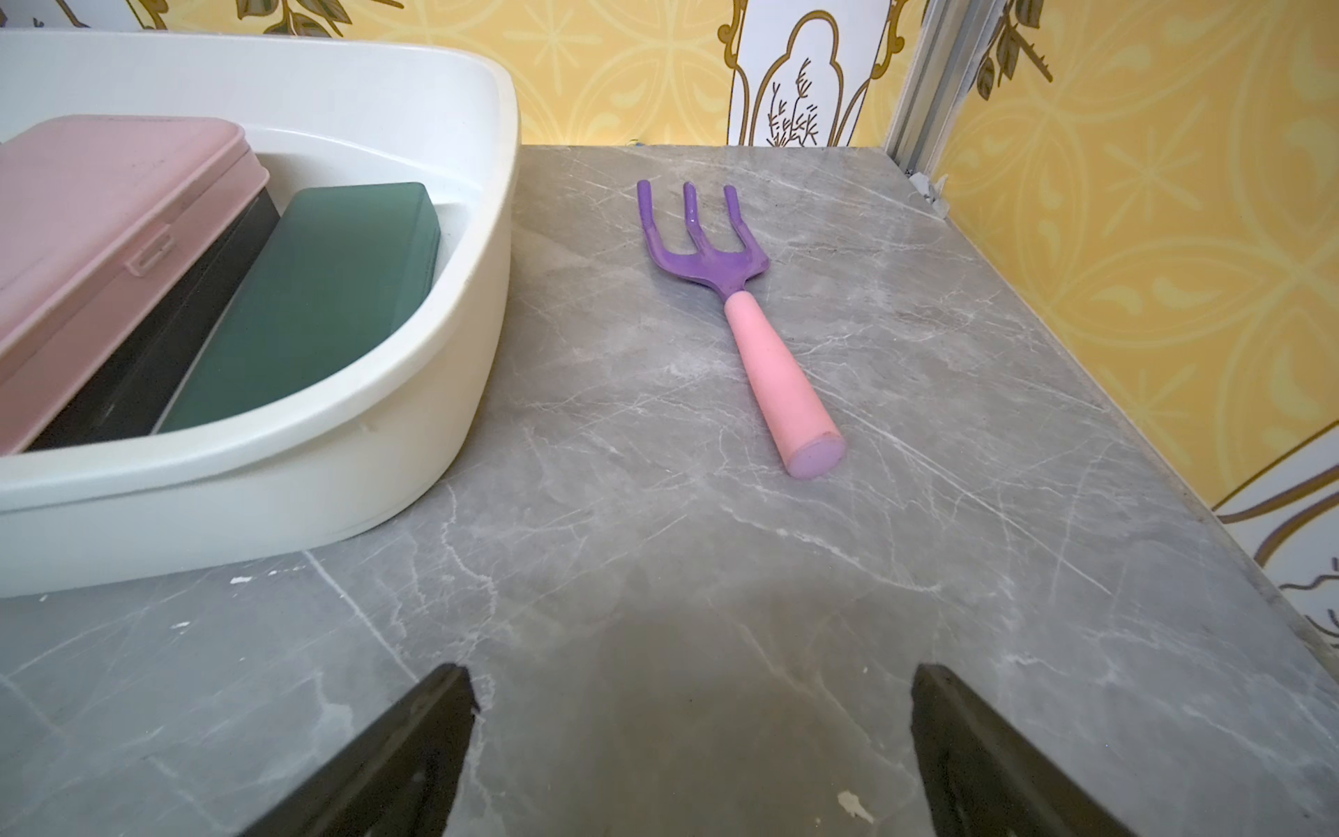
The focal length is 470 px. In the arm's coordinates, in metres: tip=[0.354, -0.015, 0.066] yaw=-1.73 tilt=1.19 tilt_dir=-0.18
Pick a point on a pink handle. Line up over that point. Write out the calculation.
Pink handle: at (806, 437)
Spot straight below the gripper: (667, 750)
Error right in the image ≈ 0.053 m
Error up in the image ≈ 0.098 m
Image right, in the arm's axes = (cos(yaw), sin(yaw)) = (cos(-1.73), sin(-1.73)) = (-0.159, -0.987)
Image up, in the arm's axes = (-sin(yaw), cos(yaw)) = (0.987, -0.159)
Move = error right × image right + error up × image up = 0.053 × (-0.159, -0.987) + 0.098 × (0.987, -0.159) = (0.088, -0.068) m
Target = tip + move = (0.354, -0.015) + (0.088, -0.068) = (0.442, -0.083) m
Distance to move = √(0.088² + (-0.068)²) = 0.111 m
Lined up before the move (within 0.02 m)? 0.111 ≥ 0.02, so no
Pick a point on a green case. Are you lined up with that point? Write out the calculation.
Green case: at (337, 283)
Spot straight below the gripper: (667, 750)
Error right in the image ≈ -0.159 m
Error up in the image ≈ 0.161 m
Image right, in the arm's axes = (cos(yaw), sin(yaw)) = (cos(-1.73), sin(-1.73)) = (-0.159, -0.987)
Image up, in the arm's axes = (-sin(yaw), cos(yaw)) = (0.987, -0.159)
Move = error right × image right + error up × image up = -0.159 × (-0.159, -0.987) + 0.161 × (0.987, -0.159) = (0.184, 0.131) m
Target = tip + move = (0.354, -0.015) + (0.184, 0.131) = (0.538, 0.116) m
Distance to move = √(0.184² + 0.131²) = 0.226 m
Lined up (within 0.02 m)? 0.226 ≥ 0.02, so no
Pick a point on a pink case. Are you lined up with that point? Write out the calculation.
Pink case: at (123, 193)
Spot straight below the gripper: (667, 750)
Error right in the image ≈ -0.236 m
Error up in the image ≈ 0.169 m
Image right, in the arm's axes = (cos(yaw), sin(yaw)) = (cos(-1.73), sin(-1.73)) = (-0.159, -0.987)
Image up, in the arm's axes = (-sin(yaw), cos(yaw)) = (0.987, -0.159)
Move = error right × image right + error up × image up = -0.236 × (-0.159, -0.987) + 0.169 × (0.987, -0.159) = (0.204, 0.206) m
Target = tip + move = (0.354, -0.015) + (0.204, 0.206) = (0.558, 0.191) m
Distance to move = √(0.204² + 0.206²) = 0.290 m
Lined up (within 0.02 m)? 0.290 ≥ 0.02, so no
